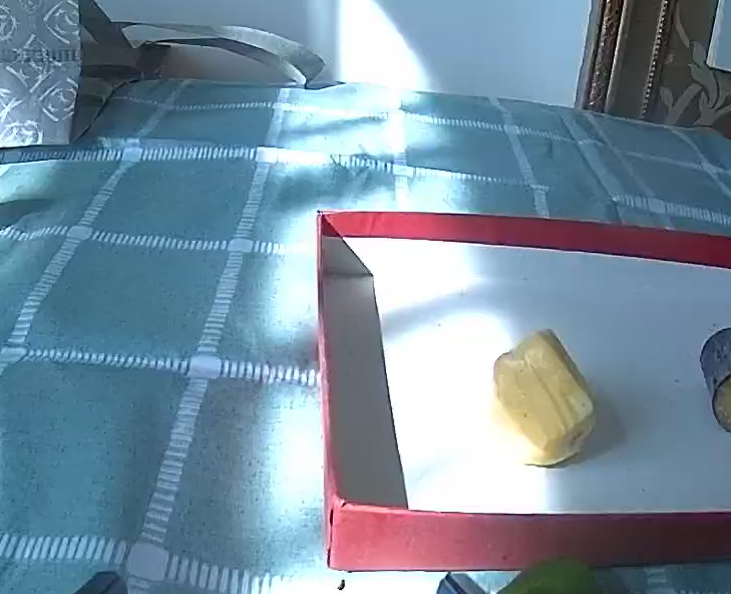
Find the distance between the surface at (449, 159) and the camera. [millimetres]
514 mm.
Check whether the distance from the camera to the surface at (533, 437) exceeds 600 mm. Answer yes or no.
No
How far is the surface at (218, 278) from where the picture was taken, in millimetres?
Somewhere near 368 mm.
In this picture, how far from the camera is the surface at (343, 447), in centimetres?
I'd estimate 27.5 cm.
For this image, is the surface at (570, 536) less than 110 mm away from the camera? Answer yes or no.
No
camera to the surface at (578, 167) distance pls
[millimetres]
Depth: 533 mm.
